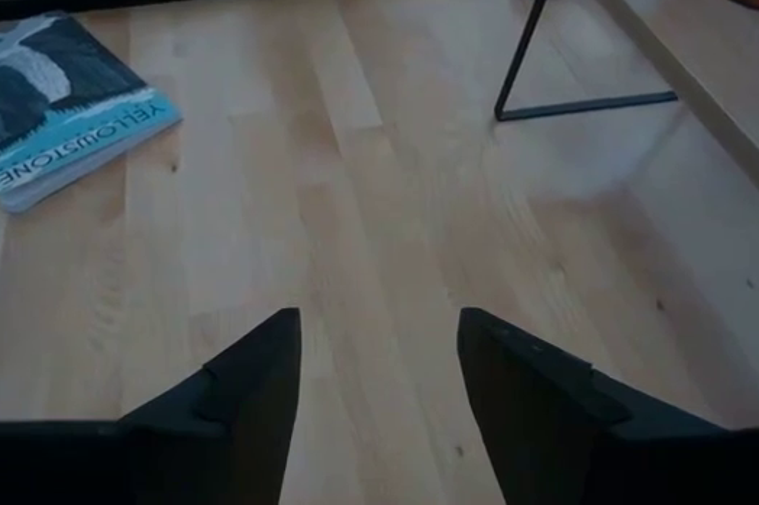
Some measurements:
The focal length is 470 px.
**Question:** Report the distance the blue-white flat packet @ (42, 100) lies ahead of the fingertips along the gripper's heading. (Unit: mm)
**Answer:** 328

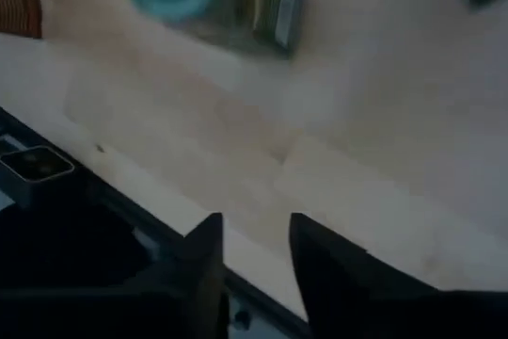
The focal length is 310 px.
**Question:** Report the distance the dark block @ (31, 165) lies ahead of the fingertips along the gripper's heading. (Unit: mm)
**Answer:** 132

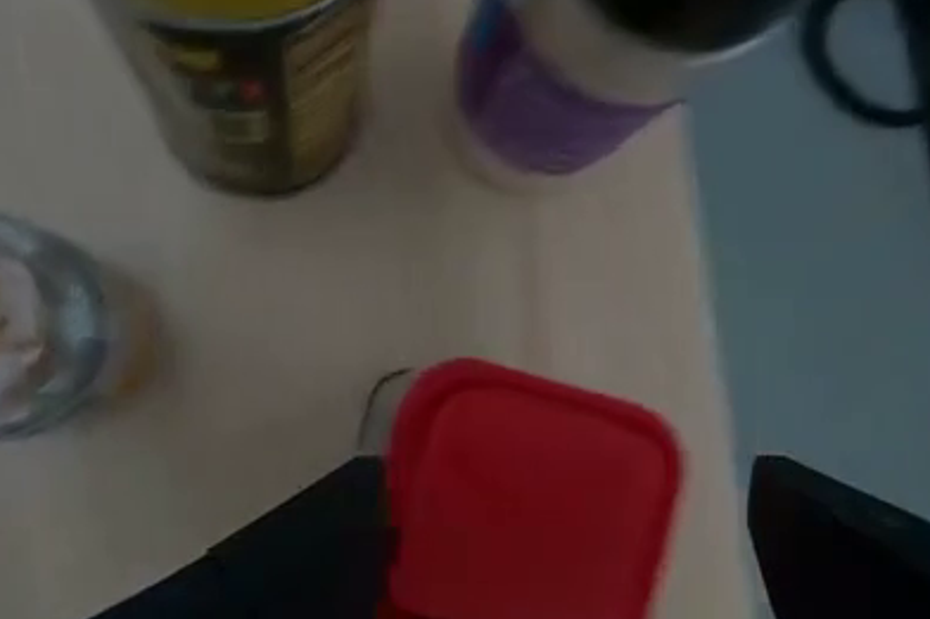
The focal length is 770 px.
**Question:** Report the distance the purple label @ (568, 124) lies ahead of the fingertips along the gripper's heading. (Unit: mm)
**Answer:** 58

